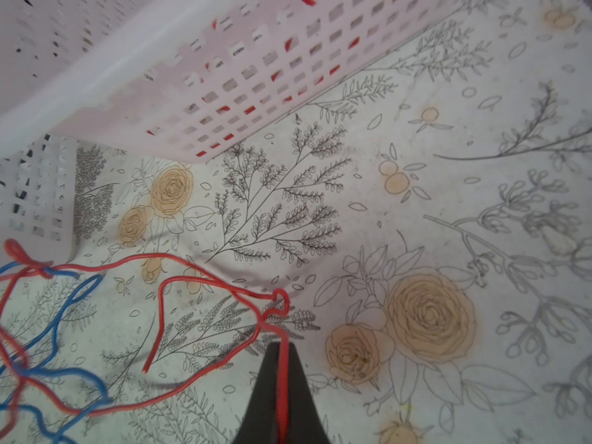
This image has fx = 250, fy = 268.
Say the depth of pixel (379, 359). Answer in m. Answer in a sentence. From the lens, pixel (379, 359) is about 0.126 metres away.
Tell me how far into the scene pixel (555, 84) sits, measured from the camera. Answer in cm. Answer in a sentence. Pixel (555, 84) is at a depth of 13.3 centimetres.
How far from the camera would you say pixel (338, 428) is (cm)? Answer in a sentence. In camera coordinates, pixel (338, 428) has a depth of 12.5 centimetres.
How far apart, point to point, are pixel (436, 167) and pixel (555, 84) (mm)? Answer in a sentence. The real-world distance between pixel (436, 167) and pixel (555, 84) is approximately 67 millimetres.
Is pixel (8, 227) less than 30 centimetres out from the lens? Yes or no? Yes.
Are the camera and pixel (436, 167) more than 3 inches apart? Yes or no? Yes.
